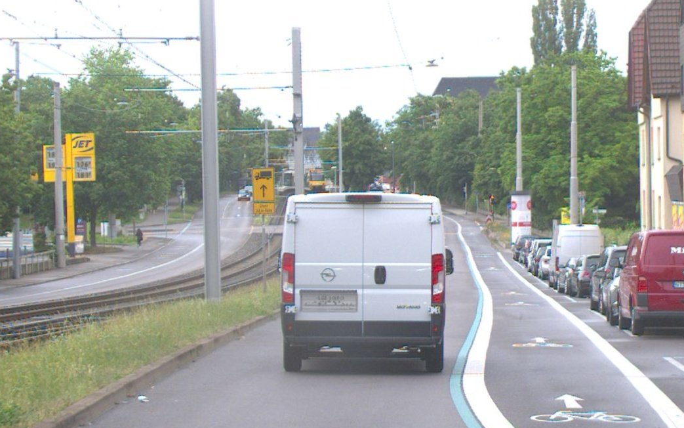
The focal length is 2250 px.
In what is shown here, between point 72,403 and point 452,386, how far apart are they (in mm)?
6610

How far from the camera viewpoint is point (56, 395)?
19.9 meters

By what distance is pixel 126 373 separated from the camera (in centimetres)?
2423

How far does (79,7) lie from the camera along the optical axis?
45.9 m

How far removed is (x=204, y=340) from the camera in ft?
111

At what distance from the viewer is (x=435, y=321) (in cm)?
2682

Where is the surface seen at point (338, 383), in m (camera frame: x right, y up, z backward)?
(-0.05, -1.96, -26.13)

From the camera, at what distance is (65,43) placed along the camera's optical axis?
45906mm

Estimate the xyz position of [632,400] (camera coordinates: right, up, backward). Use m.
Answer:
(2.99, -1.90, -23.06)

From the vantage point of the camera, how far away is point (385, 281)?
88.0 ft

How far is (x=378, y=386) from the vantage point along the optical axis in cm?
2538

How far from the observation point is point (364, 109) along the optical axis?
60478 mm

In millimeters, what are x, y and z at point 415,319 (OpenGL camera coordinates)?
(875, -1247, -26821)
